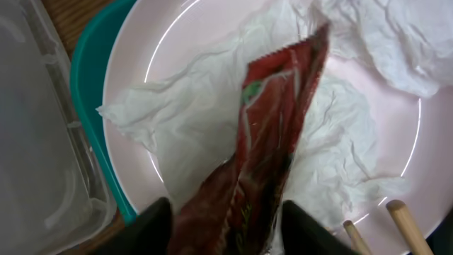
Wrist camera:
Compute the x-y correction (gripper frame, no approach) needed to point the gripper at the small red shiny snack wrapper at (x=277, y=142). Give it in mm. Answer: Move the gripper 21mm right and 27mm up.
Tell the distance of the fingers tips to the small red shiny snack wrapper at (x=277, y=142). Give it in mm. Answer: It's 35mm.
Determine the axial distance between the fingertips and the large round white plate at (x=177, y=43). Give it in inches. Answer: Around 2.7in to go.
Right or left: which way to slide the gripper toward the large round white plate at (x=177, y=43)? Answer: Left, as far as I can tell.
